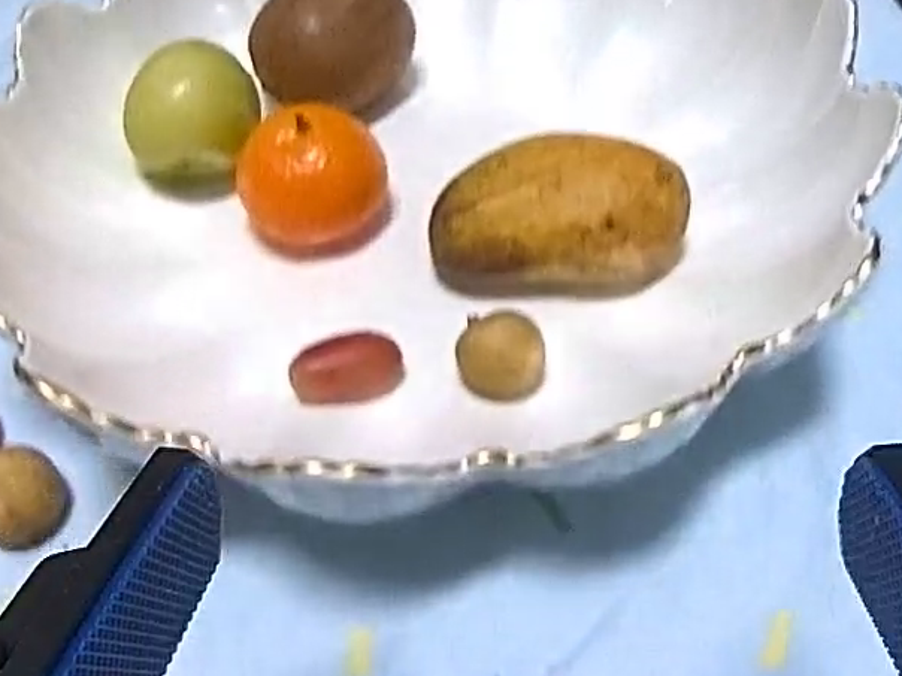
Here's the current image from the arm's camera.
Q: With the mango as the reference, is the tangerine to its left or right in the image?
A: Left
Q: The mango stays where it is. Does the green fruit at pixel [191, 115] need to be moved left or right to reach it?
A: Right
Q: Hey, can you tell me if the tangerine is narrower than 24 mm?
A: Nope
Q: Robot gripper fingers open to 110 mm: is the mango too wide to fit between them?
A: Nope
Q: To bring the kiwi to the green fruit at pixel [191, 115], is the motion to the right or to the left in the image?
A: Left
Q: Relative to the kiwi, tell me if the scalloped white bowl at pixel [814, 55] is right or left in the image.
A: Right
